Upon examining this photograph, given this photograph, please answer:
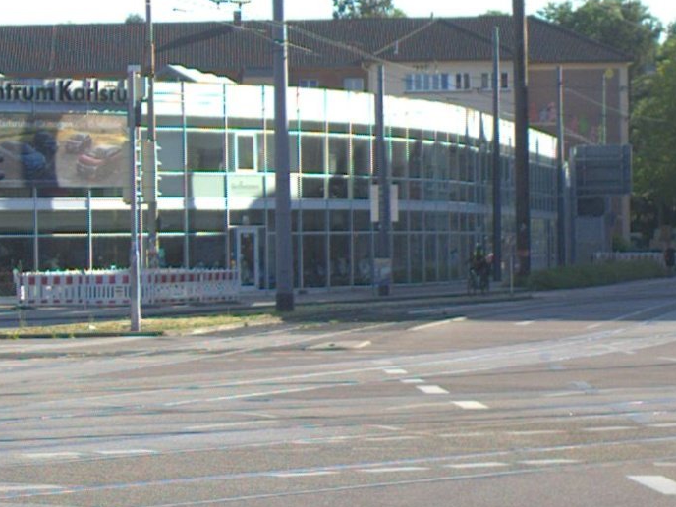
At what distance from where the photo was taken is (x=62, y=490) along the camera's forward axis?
71.3 feet

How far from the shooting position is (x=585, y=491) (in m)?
21.5

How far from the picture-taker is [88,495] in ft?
69.9

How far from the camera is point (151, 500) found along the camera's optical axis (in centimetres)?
2068

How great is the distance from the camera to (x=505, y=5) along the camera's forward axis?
60393mm

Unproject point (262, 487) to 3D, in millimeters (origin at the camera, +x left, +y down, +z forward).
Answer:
(484, 1509, 21843)

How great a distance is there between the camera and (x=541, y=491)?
21.5m

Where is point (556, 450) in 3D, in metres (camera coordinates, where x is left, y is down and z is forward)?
(-1.65, 1.48, 25.62)

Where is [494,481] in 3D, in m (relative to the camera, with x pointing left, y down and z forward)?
(-1.03, 1.50, 22.30)

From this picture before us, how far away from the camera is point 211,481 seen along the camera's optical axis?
2252 centimetres

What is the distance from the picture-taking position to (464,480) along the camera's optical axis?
22528 mm

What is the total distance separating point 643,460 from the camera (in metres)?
24.1
